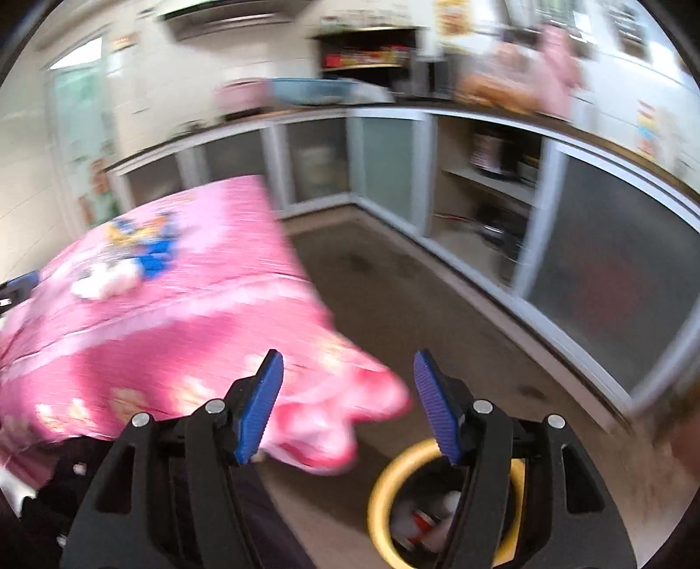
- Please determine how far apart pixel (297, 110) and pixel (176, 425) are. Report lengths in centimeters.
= 151.4
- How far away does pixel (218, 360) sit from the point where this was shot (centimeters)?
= 23.7
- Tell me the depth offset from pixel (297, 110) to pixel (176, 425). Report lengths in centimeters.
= -113.3
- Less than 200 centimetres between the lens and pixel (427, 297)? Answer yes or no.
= yes
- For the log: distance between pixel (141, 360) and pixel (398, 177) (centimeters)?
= 119.6
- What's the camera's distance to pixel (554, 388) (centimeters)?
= 66.0
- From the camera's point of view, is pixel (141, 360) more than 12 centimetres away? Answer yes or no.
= yes
